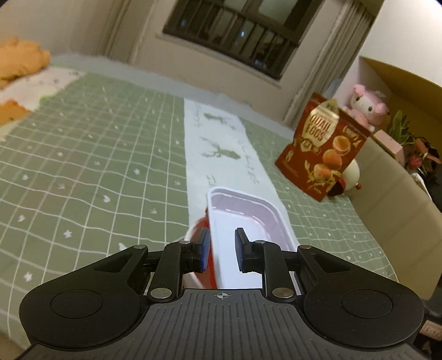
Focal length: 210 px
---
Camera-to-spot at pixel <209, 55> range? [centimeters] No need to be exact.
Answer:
About 187cm
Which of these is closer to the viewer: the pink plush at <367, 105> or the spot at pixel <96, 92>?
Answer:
The spot at pixel <96, 92>
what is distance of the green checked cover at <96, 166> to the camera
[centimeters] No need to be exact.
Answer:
About 40cm
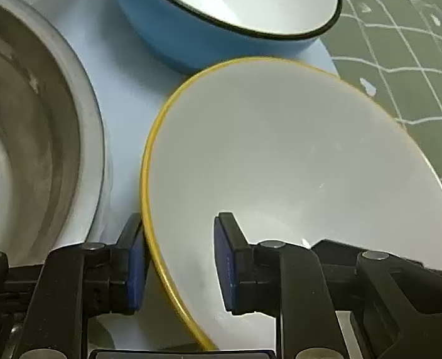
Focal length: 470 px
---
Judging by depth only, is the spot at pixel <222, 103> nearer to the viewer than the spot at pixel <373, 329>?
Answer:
No
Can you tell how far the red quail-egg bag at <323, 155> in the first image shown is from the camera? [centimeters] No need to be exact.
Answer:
About 72cm
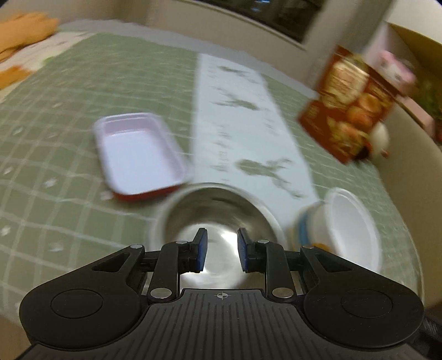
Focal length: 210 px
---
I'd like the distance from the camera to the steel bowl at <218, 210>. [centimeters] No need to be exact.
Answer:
About 29cm
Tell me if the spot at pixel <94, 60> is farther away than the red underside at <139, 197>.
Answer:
Yes
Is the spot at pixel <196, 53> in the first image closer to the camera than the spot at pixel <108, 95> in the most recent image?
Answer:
No
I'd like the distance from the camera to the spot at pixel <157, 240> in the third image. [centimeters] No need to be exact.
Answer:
About 21cm
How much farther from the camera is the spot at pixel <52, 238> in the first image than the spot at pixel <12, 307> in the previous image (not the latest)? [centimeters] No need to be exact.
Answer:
15cm
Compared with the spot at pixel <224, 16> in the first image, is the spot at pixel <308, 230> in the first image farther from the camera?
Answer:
No
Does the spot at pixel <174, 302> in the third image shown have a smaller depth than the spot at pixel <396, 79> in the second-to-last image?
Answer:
Yes
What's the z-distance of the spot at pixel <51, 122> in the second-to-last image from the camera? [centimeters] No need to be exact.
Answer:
About 18cm
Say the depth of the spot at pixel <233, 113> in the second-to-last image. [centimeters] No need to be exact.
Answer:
About 19cm
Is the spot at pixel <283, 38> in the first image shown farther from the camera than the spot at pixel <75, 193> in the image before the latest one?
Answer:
Yes
